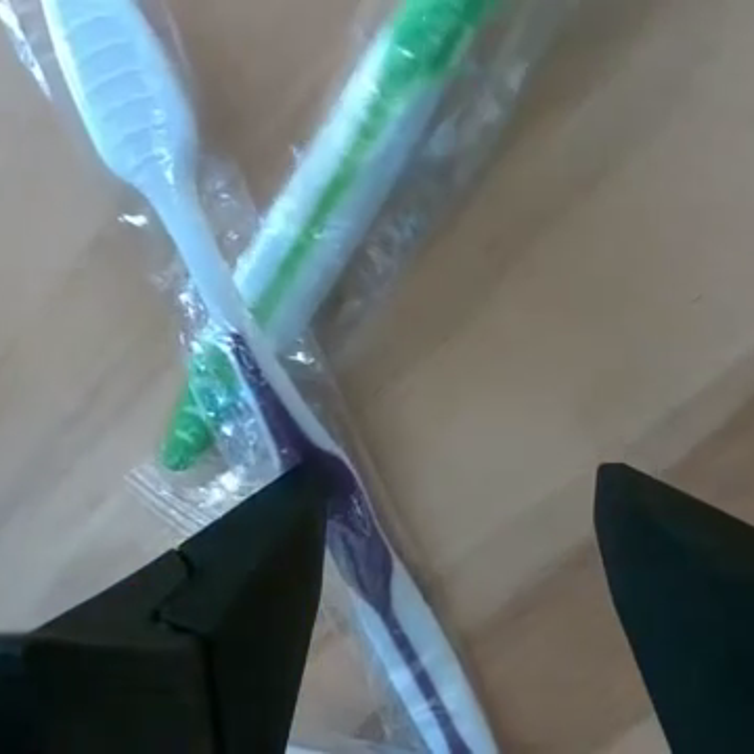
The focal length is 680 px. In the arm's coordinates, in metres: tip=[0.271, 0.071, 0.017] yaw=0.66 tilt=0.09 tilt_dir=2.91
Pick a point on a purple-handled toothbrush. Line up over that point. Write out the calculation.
Purple-handled toothbrush: pixel (371, 577)
Where the gripper would land: (454, 466)
Gap right in the image ≈ -0.015 m
Gap up in the image ≈ -0.024 m
Image right, in the arm's axes = (cos(yaw), sin(yaw)) = (cos(0.66), sin(0.66)) = (0.790, 0.613)
Image up, in the arm's axes = (-sin(yaw), cos(yaw)) = (-0.613, 0.790)
Move = gap right · image right + gap up · image up = -0.015 · (0.790, 0.613) + (-0.024) · (-0.613, 0.790) = (0.003, -0.028) m
New position = tip + move = (0.271, 0.071) + (0.003, -0.028) = (0.274, 0.043) m
Length of the move = √(0.003² + (-0.028)²) = 0.028 m
Already lined up (within 0.02 m)? 0.028 ≥ 0.02, so no
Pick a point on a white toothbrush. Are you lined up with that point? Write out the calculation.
White toothbrush: pixel (128, 105)
Where the gripper would land: (454, 466)
Gap right in the image ≈ -0.049 m
Gap up in the image ≈ 0.061 m
Image right, in the arm's axes = (cos(yaw), sin(yaw)) = (cos(0.66), sin(0.66)) = (0.790, 0.613)
Image up, in the arm's axes = (-sin(yaw), cos(yaw)) = (-0.613, 0.790)
Move = gap right · image right + gap up · image up = -0.049 · (0.790, 0.613) + 0.061 · (-0.613, 0.790) = (-0.076, 0.018) m
New position = tip + move = (0.271, 0.071) + (-0.076, 0.018) = (0.195, 0.089) m
Length of the move = √((-0.076)² + 0.018²) = 0.078 m
Lined up (within 0.02 m)? 0.078 ≥ 0.02, so no
